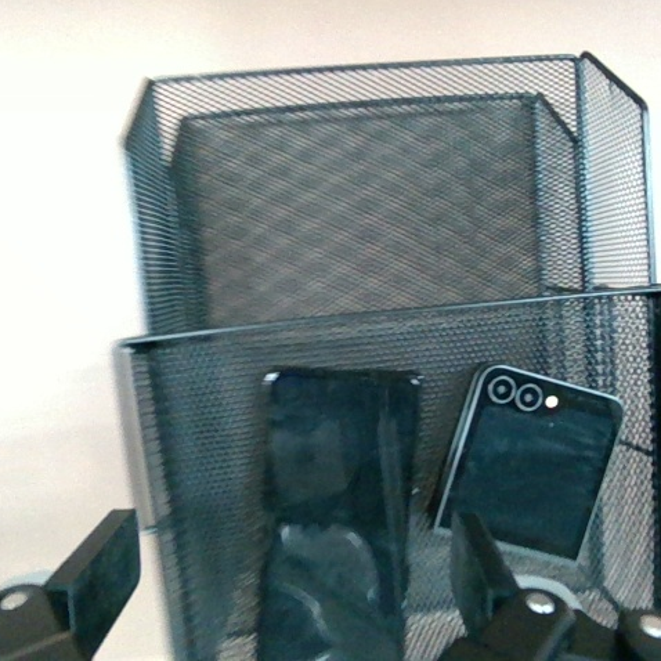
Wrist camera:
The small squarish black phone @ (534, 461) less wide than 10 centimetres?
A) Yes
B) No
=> A
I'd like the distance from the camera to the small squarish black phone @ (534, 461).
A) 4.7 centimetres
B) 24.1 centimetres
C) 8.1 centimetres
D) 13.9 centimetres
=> B
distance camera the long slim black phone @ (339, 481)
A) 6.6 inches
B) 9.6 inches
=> B
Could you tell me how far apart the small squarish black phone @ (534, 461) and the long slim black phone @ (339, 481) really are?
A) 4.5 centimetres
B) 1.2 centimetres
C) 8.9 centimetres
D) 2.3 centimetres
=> C
